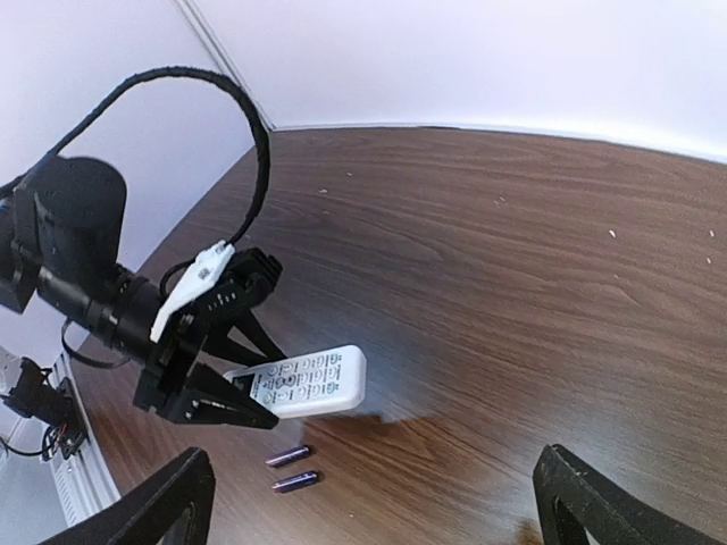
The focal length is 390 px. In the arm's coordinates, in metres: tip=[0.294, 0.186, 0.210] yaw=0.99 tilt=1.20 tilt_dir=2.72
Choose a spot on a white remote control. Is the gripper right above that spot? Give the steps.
White remote control: at (322, 383)
Going straight down, the gripper lands at: (483, 524)
Gap right in the image ~ -0.086 m
Gap up in the image ~ 0.098 m
Image right, in the arm's axes = (cos(yaw), sin(yaw)) = (cos(0.99), sin(0.99)) = (0.549, 0.836)
Image up, in the arm's axes = (-sin(yaw), cos(yaw)) = (-0.836, 0.549)
Move = gap right * image right + gap up * image up = -0.086 * (0.549, 0.836) + 0.098 * (-0.836, 0.549) = (-0.129, -0.018) m
New position = tip + move = (0.294, 0.186) + (-0.129, -0.018) = (0.165, 0.168) m
Distance to move = sqrt((-0.129)**2 + (-0.018)**2) = 0.130 m
Lined up (within 0.02 m)? 0.130 >= 0.02, so no
